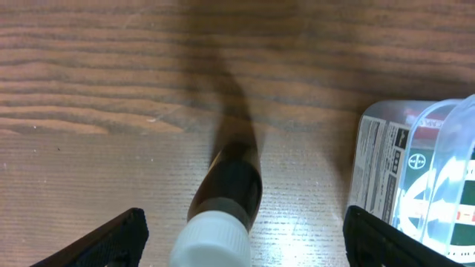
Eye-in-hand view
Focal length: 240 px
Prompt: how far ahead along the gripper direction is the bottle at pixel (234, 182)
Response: 28 millimetres.

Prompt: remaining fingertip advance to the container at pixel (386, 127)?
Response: 57 millimetres.

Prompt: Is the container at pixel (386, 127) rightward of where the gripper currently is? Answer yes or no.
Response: Yes.

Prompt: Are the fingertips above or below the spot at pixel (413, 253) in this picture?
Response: Above.

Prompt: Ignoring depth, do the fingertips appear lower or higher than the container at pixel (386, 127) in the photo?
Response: Lower.

